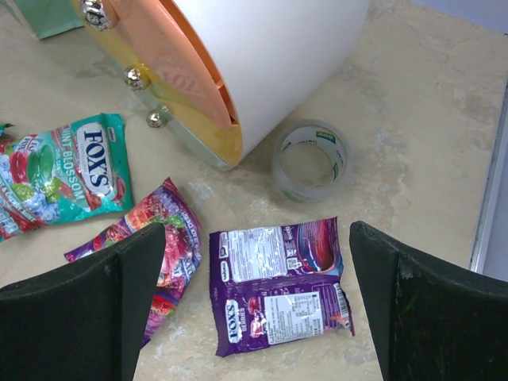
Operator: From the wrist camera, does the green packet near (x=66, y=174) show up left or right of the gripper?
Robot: left
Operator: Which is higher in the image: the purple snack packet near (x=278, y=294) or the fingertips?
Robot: the fingertips
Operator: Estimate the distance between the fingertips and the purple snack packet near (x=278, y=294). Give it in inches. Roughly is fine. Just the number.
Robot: 8
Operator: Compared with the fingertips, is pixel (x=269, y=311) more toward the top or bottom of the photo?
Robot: bottom
